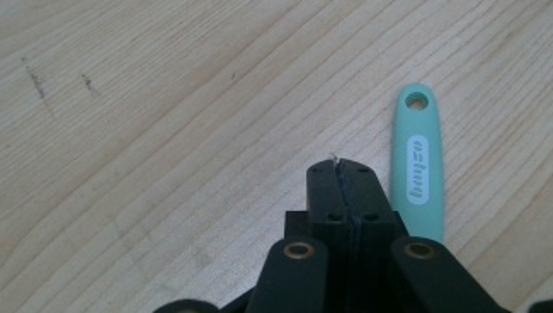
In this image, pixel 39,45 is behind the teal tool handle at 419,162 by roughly 2.7 inches.
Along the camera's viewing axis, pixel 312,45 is 6.2 inches out.
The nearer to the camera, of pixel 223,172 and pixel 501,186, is pixel 501,186.
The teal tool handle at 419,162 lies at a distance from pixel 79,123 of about 5.7 inches.
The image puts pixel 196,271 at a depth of 5.3 inches.
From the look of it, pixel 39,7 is 7.9 inches from the camera.
